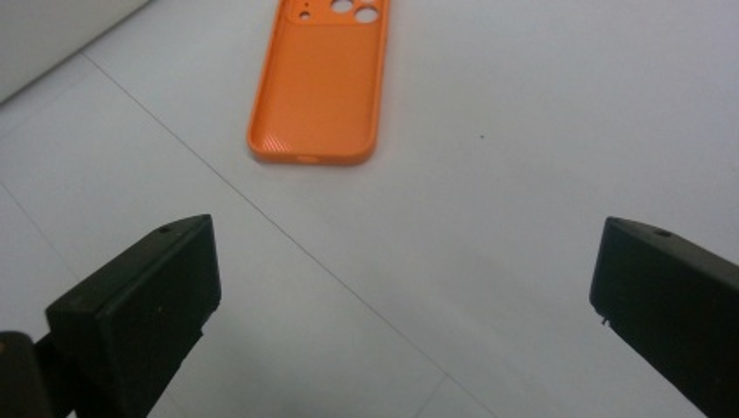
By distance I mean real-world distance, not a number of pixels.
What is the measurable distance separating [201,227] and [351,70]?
188mm

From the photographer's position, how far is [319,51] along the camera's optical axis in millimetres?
252

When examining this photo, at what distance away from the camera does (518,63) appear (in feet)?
0.77

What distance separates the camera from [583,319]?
0.570ft

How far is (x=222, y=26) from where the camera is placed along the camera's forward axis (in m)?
0.27

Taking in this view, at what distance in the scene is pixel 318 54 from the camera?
25.1 cm

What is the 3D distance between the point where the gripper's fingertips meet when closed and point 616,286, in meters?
0.06

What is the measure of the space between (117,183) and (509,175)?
0.23 meters

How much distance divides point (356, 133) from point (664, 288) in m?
0.18

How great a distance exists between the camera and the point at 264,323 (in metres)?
0.19

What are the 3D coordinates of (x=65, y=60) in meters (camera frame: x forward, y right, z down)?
(0.272, -0.219, -0.107)

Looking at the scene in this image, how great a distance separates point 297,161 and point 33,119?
190mm

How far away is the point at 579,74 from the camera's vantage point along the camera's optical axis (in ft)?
0.75

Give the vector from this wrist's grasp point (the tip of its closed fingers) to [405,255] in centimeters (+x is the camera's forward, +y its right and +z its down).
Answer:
(8.1, 1.0, 1.7)

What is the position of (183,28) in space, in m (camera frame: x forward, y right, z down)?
(0.274, -0.134, -0.131)

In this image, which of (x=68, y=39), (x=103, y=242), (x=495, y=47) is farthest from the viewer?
(x=68, y=39)

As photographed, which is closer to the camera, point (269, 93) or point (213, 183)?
point (213, 183)

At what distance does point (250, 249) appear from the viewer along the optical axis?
0.665 feet

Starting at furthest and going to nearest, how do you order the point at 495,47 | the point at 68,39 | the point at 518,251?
the point at 68,39, the point at 495,47, the point at 518,251

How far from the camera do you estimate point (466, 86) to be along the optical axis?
0.760 ft

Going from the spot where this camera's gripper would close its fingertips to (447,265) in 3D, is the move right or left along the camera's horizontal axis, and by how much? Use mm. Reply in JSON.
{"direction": "right", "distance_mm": 30}

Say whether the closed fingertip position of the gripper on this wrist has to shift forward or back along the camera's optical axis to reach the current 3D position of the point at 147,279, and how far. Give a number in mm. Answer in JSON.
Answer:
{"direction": "back", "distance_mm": 47}

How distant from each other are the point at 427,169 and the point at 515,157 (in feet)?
0.16

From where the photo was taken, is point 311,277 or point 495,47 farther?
point 495,47

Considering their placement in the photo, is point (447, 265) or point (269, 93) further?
point (269, 93)

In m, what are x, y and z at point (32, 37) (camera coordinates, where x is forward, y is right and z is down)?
(0.245, -0.219, -0.111)

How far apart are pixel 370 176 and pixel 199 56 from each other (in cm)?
15.5
